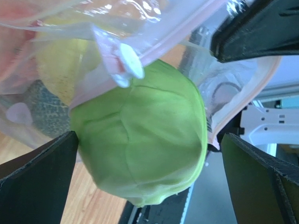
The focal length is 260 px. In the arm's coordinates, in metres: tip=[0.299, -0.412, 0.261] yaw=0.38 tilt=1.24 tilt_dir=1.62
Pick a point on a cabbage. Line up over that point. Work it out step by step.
Cabbage: pixel (141, 139)
Going straight down, the gripper lands at: (149, 138)
Offset right in the image: about -0.012 m
Offset up in the image: about -0.002 m
Image right, in the arm's axes = (cos(yaw), sin(yaw)) = (cos(0.38), sin(0.38)) = (0.929, 0.371)
Image up, in the arm's axes = (-sin(yaw), cos(yaw)) = (-0.371, 0.929)
Move = offset right * image right + offset up * image up = -0.012 * (0.929, 0.371) + (-0.002) * (-0.371, 0.929) = (-0.010, -0.006) m
Target = tip + move = (0.299, -0.412) + (-0.010, -0.006) = (0.289, -0.418) m
Distance to move = sqrt((-0.010)^2 + (-0.006)^2) = 0.012 m
Already lined up (within 0.02 m)? 0.012 < 0.02, so yes
